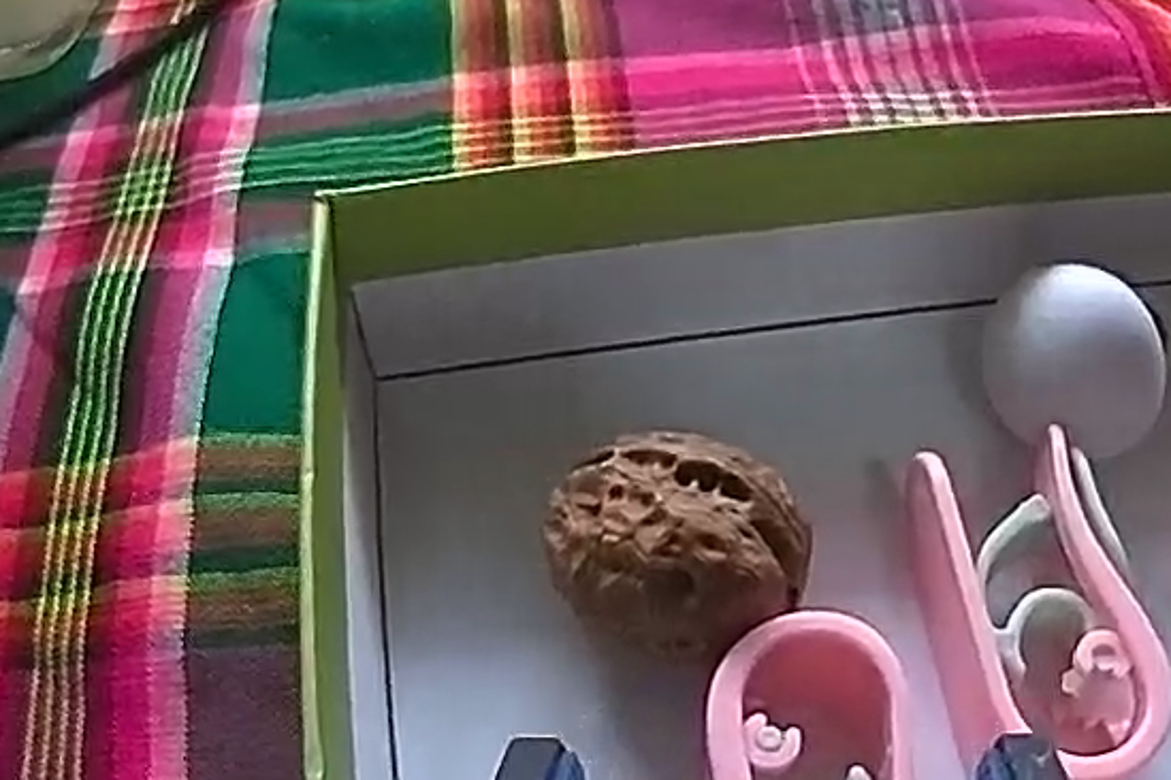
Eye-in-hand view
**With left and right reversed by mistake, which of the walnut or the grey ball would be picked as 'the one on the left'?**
the grey ball

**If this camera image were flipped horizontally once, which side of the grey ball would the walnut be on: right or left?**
right

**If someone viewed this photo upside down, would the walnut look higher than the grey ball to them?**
yes

